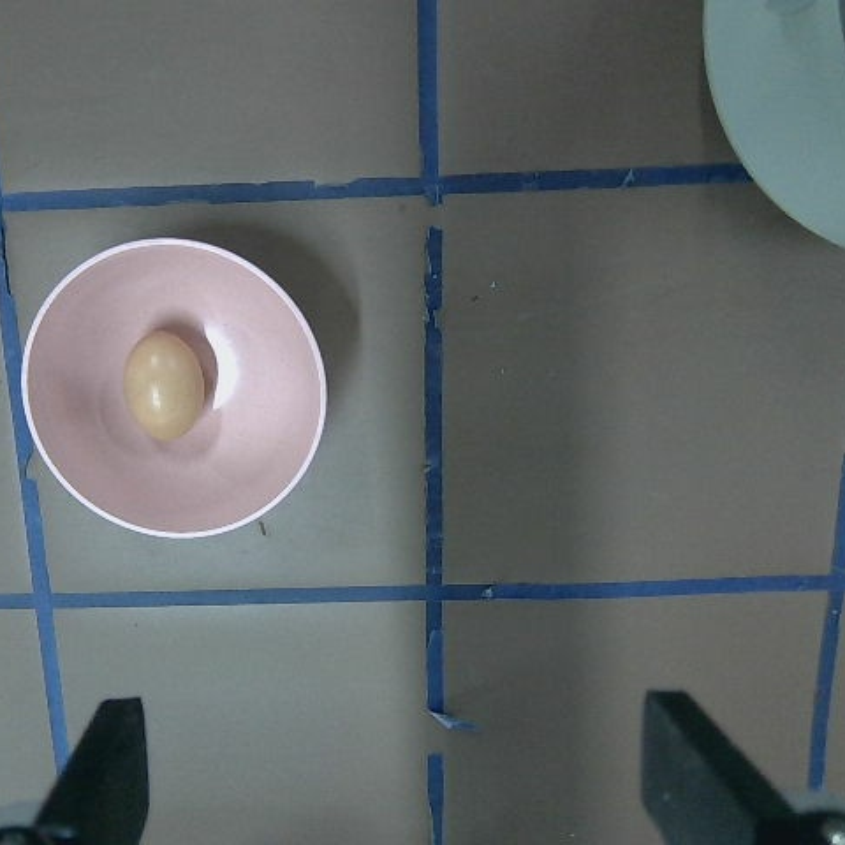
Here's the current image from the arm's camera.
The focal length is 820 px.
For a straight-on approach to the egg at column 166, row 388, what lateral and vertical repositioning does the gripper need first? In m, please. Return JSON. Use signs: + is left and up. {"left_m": 0.097, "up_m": 0.047}
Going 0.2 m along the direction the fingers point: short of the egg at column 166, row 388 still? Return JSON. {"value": true}
